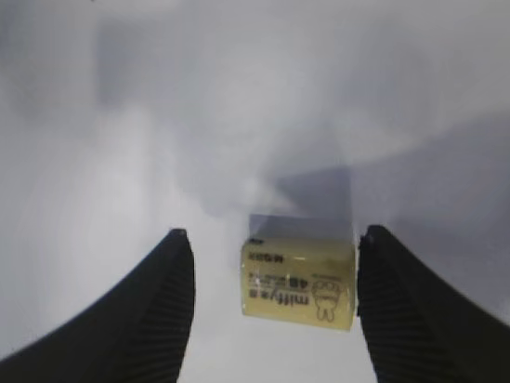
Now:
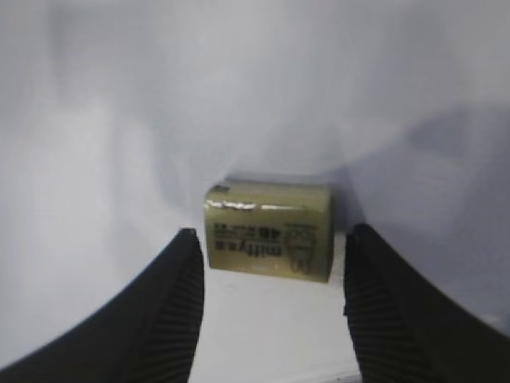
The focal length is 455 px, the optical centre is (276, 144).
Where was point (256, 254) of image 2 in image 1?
[286, 302]
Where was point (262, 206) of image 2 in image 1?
[292, 258]
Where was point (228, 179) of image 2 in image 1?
[261, 233]
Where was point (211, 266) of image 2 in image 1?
[244, 313]
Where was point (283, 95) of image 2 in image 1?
[309, 159]
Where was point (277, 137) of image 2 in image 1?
[303, 195]
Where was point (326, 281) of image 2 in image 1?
[349, 328]
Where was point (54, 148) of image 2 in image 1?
[102, 202]
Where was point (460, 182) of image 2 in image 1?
[468, 240]
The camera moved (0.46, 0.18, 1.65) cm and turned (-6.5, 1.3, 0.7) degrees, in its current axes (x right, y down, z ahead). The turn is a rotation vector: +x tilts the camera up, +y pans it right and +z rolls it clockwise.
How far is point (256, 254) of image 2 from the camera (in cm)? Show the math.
Same point in image 1: (286, 302)
Lens distortion: small
With the camera's turn undone = (286, 302) rotated by (6.5, -1.3, -0.7) degrees = (277, 246)
Disparity in x = 277 - 256 = 21 px
Pixels from centre = 277 - 276 = 1 px
Depth = (focal length * move right - pixels from centre * move ahead) / disparity = (455 * 0.46 - 1 * 1.65) / 21 = (209.3 - 1.65) / 21 = 207.65 / 21 = 9.9 cm
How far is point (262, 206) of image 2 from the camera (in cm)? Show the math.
Same point in image 1: (292, 258)
Lens distortion: small
With the camera's turn undone = (292, 258) rotated by (6.5, -1.3, -0.7) degrees = (282, 204)
Disparity in x = 282 - 262 = 20 px
Pixels from centre = 282 - 276 = 6 px
Depth = (focal length * move right - pixels from centre * move ahead) / disparity = (455 * 0.46 - 6 * 1.65) / 20 = (209.3 - 9.9) / 20 = 199.4 / 20 = 10.0 cm
